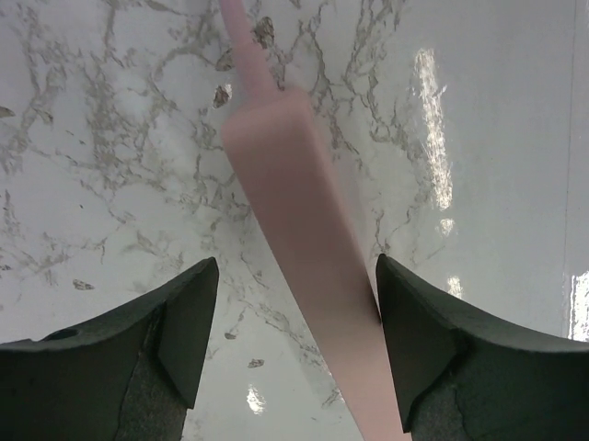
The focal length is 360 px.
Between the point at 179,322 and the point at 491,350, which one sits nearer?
the point at 491,350

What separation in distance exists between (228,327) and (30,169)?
122 millimetres

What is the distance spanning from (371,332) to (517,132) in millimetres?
98

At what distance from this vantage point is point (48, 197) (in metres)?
0.166

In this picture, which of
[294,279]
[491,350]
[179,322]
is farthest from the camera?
[294,279]

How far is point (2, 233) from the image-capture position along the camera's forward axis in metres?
0.176

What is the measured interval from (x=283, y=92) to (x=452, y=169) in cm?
7.6

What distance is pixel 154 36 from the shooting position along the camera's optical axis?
132 mm

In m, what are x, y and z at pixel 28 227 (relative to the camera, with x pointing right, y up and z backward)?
(-0.132, -0.003, -0.174)

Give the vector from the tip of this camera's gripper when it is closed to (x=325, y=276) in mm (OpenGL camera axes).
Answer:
(11, -1, 17)

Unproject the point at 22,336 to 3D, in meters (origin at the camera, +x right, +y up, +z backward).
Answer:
(-0.163, -0.068, -0.210)

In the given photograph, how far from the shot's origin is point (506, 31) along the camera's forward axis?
0.414 ft

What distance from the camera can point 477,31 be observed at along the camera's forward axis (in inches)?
4.99

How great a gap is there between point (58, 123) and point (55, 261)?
7.4 centimetres

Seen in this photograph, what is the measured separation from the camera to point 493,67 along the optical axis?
0.132 m

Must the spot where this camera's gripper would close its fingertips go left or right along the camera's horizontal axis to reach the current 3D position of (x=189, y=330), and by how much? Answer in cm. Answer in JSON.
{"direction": "left", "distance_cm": 3.2}

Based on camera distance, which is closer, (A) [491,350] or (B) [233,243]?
(A) [491,350]

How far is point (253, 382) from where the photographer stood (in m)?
0.220

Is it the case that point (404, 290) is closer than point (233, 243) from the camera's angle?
Yes

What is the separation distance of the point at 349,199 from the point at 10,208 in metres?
0.159

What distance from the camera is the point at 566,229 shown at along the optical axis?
16.1cm

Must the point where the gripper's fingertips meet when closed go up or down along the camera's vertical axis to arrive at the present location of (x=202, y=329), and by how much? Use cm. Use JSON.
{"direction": "down", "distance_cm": 1.9}

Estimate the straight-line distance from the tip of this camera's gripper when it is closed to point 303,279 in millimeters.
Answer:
16

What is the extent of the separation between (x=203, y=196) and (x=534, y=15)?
14.3cm

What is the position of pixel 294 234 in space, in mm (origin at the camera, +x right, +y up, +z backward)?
(-2, -4, -126)

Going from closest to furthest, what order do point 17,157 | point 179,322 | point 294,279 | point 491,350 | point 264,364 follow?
point 491,350 < point 179,322 < point 294,279 < point 17,157 < point 264,364

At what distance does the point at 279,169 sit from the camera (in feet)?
0.379
